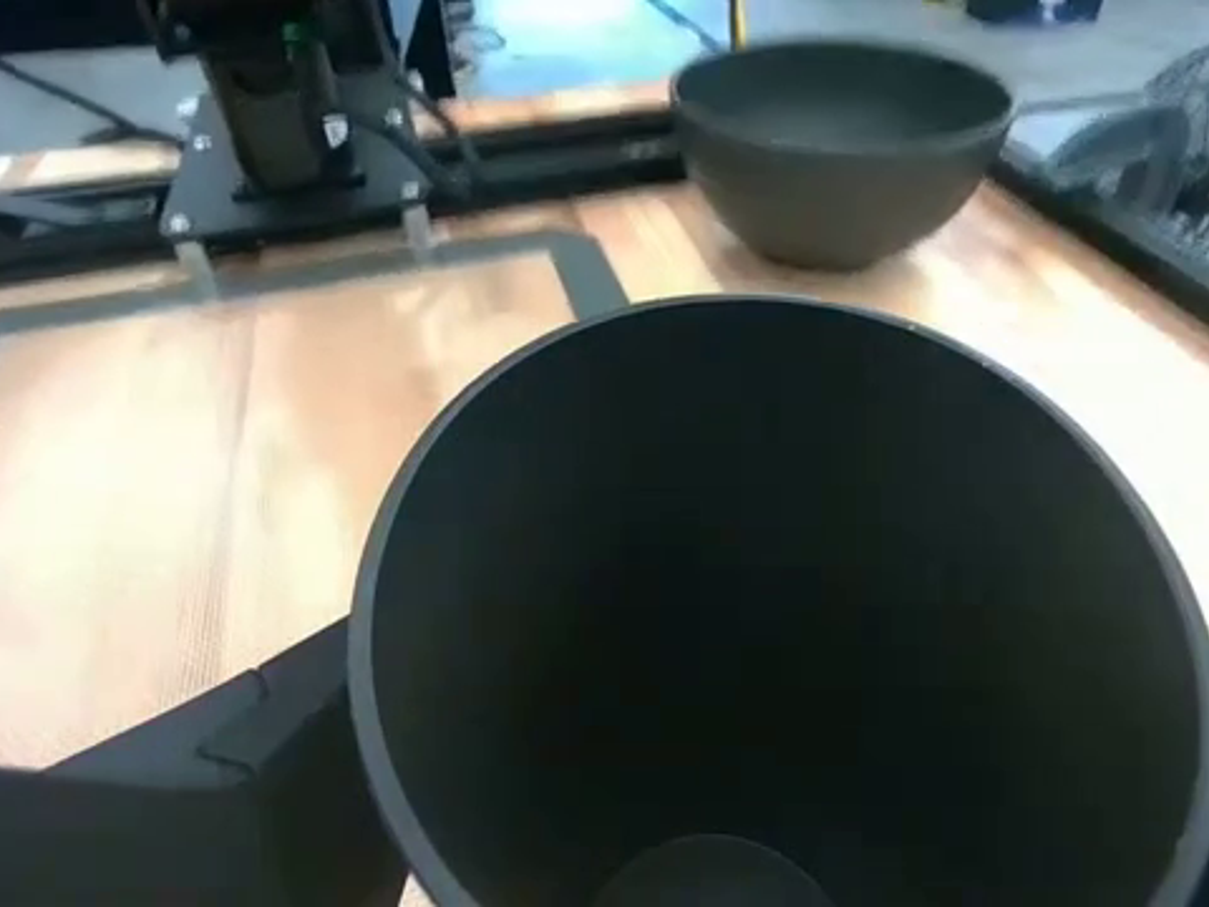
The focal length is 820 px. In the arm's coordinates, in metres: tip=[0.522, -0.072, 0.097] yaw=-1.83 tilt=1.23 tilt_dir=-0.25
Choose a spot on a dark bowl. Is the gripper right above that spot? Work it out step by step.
Dark bowl: pixel (837, 129)
Where the gripper would land: (717, 866)
Offset right in the image ≈ 0.083 m
Offset up in the image ≈ 0.360 m
Image right, in the arm's axes = (cos(yaw), sin(yaw)) = (cos(-1.83), sin(-1.83)) = (-0.256, -0.967)
Image up, in the arm's axes = (-sin(yaw), cos(yaw)) = (0.967, -0.256)
Move = offset right × image right + offset up × image up = 0.083 × (-0.256, -0.967) + 0.360 × (0.967, -0.256) = (0.327, -0.172) m
Target = tip + move = (0.522, -0.072) + (0.327, -0.172) = (0.849, -0.244) m
Length of the move = √(0.327² + (-0.172)²) = 0.369 m
Lined up (within 0.02 m)? 0.369 ≥ 0.02, so no
